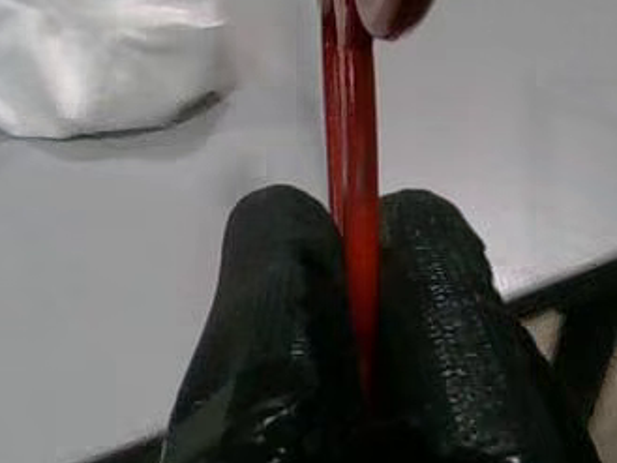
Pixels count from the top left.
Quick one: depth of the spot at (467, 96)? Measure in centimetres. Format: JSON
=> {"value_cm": 28.9}
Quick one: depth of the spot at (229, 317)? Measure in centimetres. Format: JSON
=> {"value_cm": 6.8}
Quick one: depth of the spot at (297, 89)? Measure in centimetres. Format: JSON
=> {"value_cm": 29.5}
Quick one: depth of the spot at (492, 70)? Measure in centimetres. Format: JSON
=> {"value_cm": 30.2}
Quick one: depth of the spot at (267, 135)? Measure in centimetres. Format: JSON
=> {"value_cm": 27.5}
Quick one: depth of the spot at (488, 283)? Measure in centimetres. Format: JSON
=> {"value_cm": 7.2}
